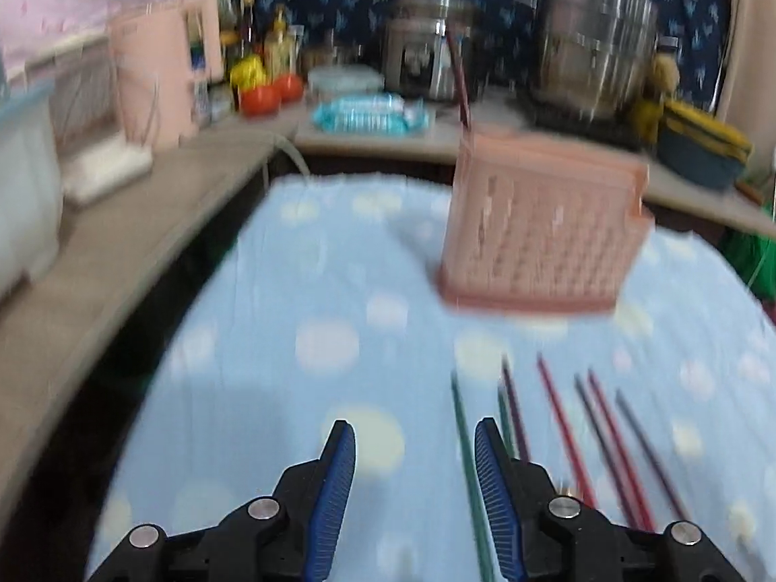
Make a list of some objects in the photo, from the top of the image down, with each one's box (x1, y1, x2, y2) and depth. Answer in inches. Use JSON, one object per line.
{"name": "cooking oil bottle", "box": [265, 5, 296, 82], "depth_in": 32.8}
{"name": "pink plastic basket", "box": [438, 33, 653, 313], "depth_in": 12.2}
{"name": "red tomato", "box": [273, 73, 304, 103], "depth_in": 30.4}
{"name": "red tomato", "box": [240, 85, 281, 117], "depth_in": 27.3}
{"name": "red chopstick", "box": [537, 354, 596, 508], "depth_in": 9.9}
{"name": "red chopstick", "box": [588, 370, 655, 532], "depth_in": 8.8}

